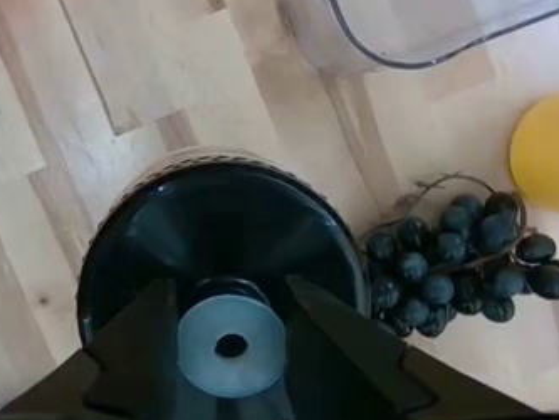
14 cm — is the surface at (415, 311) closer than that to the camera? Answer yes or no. no
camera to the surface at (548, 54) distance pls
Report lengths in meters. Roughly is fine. 0.35 m
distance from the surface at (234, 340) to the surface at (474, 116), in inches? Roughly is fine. 11 in
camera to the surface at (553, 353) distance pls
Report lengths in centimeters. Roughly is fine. 37 cm
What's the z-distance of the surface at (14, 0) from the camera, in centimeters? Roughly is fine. 29 cm
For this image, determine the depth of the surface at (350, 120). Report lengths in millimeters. 332 mm
